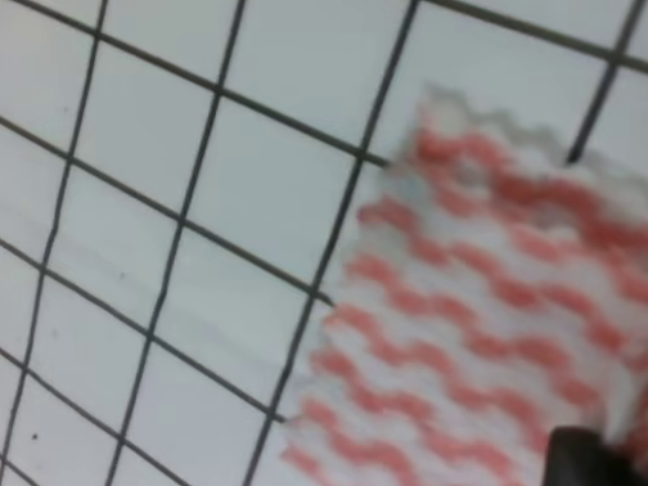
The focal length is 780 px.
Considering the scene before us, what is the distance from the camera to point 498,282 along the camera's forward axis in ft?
0.610

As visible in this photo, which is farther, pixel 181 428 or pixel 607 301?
pixel 181 428

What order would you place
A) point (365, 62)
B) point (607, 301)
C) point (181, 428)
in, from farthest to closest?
point (181, 428)
point (365, 62)
point (607, 301)

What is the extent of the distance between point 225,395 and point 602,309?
109 mm

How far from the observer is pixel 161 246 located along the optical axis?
23.4cm

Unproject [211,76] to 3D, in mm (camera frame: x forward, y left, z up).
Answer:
(220, 31, 46)

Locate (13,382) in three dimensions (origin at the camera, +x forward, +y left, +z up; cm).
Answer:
(27.2, 11.0, -4.9)

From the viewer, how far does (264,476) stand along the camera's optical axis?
22.6 centimetres

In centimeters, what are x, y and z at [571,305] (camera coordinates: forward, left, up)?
(17.9, -5.6, -1.4)

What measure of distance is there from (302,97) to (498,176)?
56 millimetres

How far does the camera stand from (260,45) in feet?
0.695

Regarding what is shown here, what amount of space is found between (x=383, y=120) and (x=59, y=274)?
124mm

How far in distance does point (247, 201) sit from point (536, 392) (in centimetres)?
9.2

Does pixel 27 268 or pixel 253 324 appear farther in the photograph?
pixel 27 268

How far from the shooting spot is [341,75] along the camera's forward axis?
7.95 inches

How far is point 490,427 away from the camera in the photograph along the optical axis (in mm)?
190

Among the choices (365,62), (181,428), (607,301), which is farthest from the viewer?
(181,428)

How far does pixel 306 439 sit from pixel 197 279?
0.185 ft

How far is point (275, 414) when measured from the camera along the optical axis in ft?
0.725

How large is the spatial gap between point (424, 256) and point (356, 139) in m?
0.035

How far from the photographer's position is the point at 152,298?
9.38 inches

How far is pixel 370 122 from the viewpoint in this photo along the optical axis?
7.85 inches

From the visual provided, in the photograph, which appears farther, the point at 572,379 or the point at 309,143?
the point at 309,143
